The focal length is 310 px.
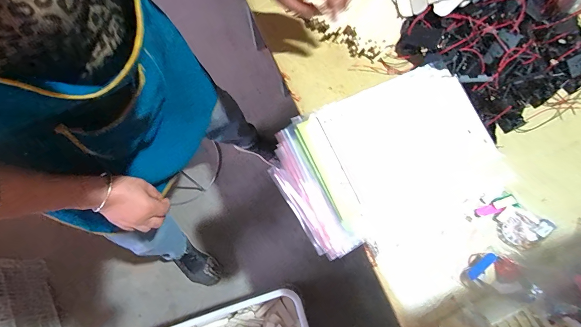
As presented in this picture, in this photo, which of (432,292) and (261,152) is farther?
(261,152)

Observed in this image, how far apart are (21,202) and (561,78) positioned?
2.745 ft

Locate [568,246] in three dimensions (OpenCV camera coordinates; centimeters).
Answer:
(39.1, 11.6, 43.3)

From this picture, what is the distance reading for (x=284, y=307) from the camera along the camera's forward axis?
1013 millimetres

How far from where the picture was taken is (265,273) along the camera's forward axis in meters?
1.179

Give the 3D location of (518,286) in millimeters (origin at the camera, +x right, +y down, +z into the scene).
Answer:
(301, 162, 407)

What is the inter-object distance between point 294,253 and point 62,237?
2.954 ft

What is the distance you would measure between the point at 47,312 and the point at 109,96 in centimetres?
108.5

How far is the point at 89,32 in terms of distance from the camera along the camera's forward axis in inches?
10.83

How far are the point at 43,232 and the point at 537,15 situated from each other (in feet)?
5.267

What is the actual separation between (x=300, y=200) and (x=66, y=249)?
1.158m

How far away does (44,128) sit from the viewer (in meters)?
0.392

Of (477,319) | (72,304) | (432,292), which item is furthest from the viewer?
(72,304)

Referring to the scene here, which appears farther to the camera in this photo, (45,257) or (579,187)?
(45,257)

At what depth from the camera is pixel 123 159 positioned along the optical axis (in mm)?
581

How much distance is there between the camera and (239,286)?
114.9 centimetres

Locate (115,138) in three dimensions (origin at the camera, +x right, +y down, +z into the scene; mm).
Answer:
(-276, -40, 485)

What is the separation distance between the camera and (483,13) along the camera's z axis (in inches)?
21.10

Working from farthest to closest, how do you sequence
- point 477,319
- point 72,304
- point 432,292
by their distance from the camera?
point 72,304
point 432,292
point 477,319

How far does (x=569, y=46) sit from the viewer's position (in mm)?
541

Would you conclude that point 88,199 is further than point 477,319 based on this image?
Yes

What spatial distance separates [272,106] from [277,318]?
0.819m

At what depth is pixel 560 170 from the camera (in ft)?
1.595
